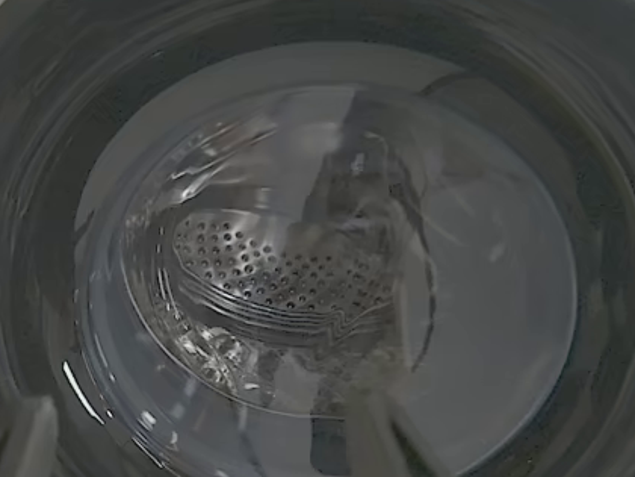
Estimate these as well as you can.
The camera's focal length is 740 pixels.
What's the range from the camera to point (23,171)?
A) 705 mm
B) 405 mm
B
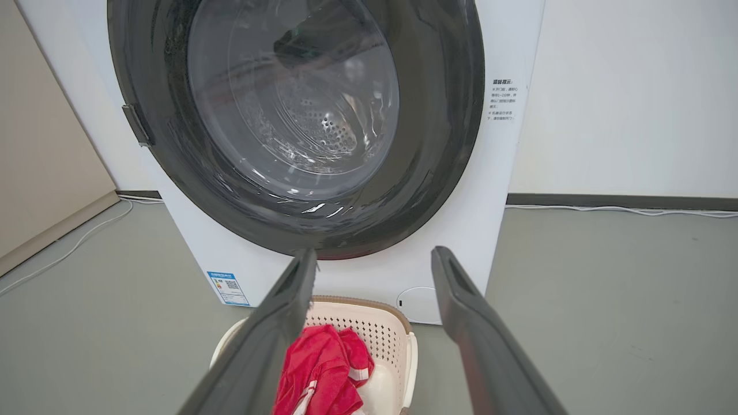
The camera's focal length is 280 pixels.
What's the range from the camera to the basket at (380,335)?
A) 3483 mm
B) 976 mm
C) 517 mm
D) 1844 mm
C
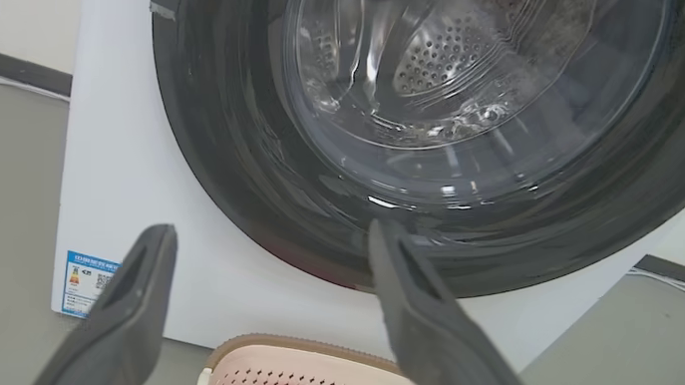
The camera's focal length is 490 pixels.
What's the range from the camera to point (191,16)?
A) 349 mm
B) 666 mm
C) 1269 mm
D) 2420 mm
A
